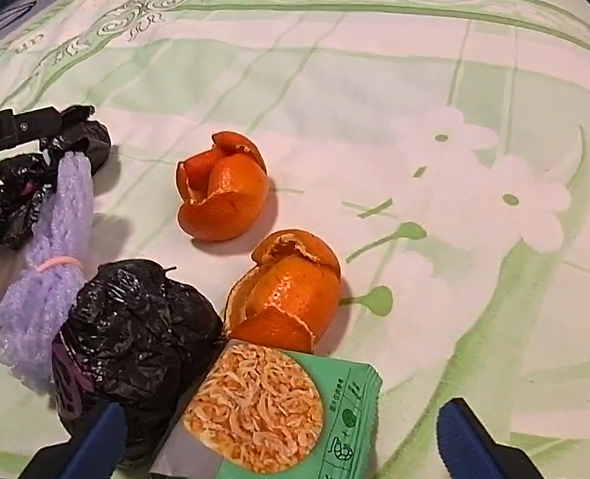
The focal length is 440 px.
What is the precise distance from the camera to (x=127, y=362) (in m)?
0.130

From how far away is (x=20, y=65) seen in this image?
51.7cm

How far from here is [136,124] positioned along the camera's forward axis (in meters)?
0.334

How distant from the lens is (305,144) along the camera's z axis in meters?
0.277

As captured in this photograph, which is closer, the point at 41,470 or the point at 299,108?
the point at 41,470

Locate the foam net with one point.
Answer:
(50, 277)

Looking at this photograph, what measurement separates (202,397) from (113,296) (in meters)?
0.051

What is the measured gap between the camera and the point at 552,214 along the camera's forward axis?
0.655 ft

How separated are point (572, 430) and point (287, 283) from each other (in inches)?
5.19

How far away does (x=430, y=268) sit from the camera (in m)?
0.195

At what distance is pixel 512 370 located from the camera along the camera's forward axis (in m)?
0.154

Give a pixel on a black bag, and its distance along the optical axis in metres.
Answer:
(128, 347), 0.133 metres

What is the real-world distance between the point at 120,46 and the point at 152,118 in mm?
210

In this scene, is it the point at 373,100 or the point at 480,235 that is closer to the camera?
the point at 480,235

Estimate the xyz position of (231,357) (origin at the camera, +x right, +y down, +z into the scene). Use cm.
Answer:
(-2.1, 3.9, 13.9)

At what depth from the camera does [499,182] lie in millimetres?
221

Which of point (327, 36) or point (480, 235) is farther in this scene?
point (327, 36)

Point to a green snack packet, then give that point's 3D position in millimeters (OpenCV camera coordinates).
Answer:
[289,444], at (-1, 61, 120)

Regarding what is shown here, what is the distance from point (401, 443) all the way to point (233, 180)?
0.148 meters

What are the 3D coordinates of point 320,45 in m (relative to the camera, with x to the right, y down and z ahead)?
(0.024, -0.177, 0.367)
